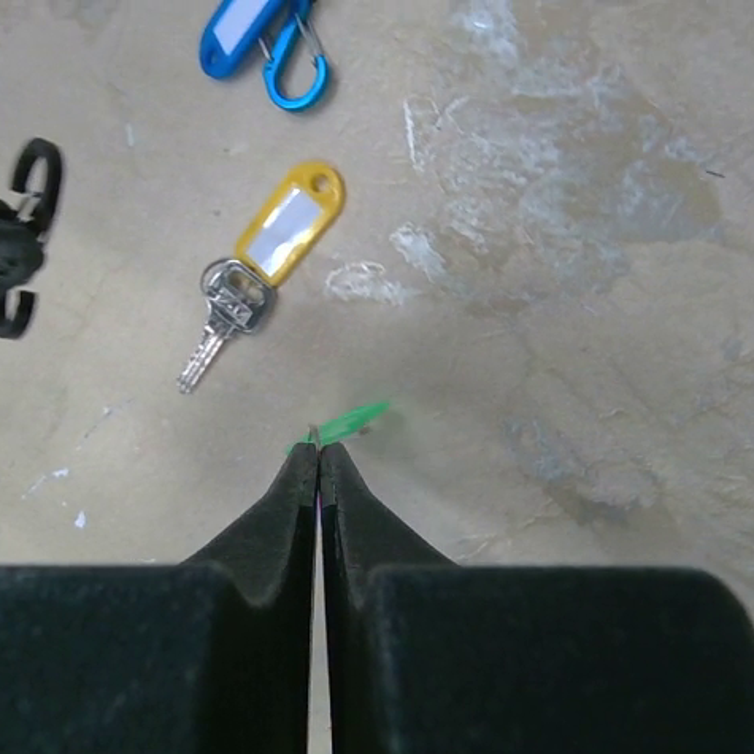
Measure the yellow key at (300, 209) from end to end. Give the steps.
Physical size ~ 4.4 cm
Edges: (253, 271), (333, 168)
Size in pixels = sqrt((333 - 253)**2 + (271 - 168)**2) = 130 px
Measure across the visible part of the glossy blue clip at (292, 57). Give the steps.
Physical size ~ 2.0 cm
Edges: (265, 64), (320, 50)
Size in pixels = sqrt((320 - 265)**2 + (64 - 50)**2) = 57 px
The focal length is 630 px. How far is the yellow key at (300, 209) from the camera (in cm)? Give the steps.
Distance from the camera = focal length * physical size / size in pixels = 630 * 4.4 / 130 = 21.3 cm
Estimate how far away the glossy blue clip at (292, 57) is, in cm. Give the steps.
Distance from the camera = focal length * physical size / size in pixels = 630 * 2.0 / 57 = 22.1 cm
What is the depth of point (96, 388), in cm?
25.3
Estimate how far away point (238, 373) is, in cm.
22.6
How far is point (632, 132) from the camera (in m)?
0.174
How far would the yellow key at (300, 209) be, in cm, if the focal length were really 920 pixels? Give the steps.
Distance from the camera = focal length * physical size / size in pixels = 920 * 4.4 / 130 = 31.1 cm
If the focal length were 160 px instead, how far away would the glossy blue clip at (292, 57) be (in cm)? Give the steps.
Distance from the camera = focal length * physical size / size in pixels = 160 * 2.0 / 57 = 5.6 cm
